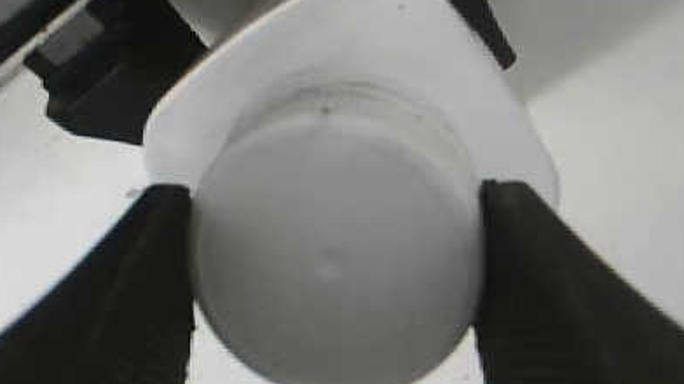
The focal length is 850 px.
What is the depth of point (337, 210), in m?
0.106
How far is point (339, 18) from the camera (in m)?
0.125
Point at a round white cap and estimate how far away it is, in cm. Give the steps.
Position in the image: (334, 248)
Endpoints: (192, 240), (480, 240)
Size in pixels = 480 - 192 = 288 px
True size ≈ 3.6 cm
Distance = focal length · true size / size in pixels = 850 · 3.6 / 288 = 10.6 cm
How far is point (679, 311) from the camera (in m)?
0.230
